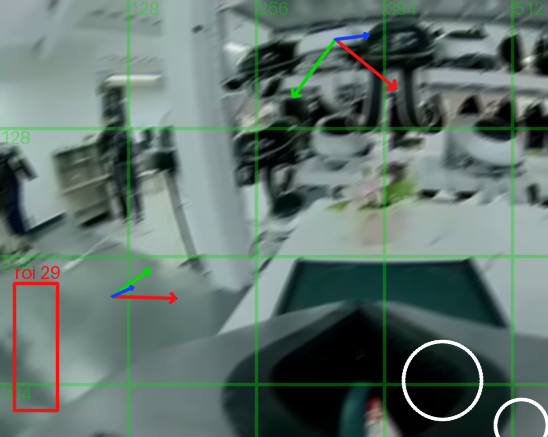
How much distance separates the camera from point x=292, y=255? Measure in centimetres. 49.0 cm
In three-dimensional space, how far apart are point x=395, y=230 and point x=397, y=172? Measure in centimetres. 13.8 cm
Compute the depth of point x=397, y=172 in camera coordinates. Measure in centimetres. 41.9 cm
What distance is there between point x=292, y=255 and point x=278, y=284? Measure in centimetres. 8.5 cm
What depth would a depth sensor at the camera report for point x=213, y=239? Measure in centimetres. 140.8 cm
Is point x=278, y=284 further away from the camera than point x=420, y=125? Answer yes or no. no
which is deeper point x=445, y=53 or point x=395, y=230 point x=445, y=53
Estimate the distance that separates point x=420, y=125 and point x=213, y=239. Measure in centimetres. 120.5 cm
